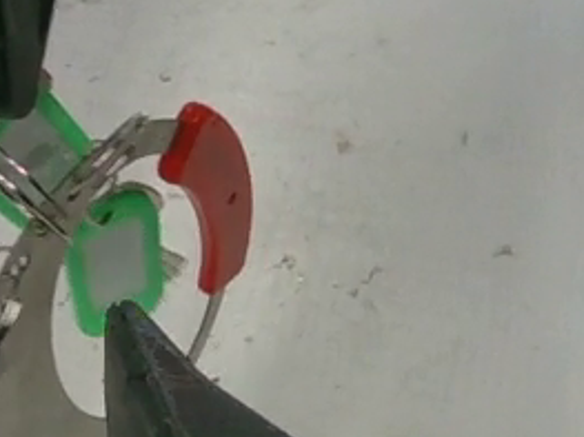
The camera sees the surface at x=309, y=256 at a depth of 0.352 metres.
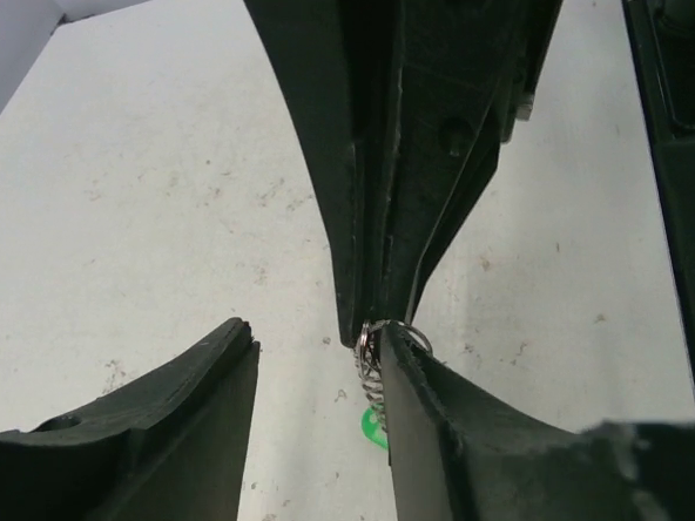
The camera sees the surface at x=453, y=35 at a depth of 0.100 metres.
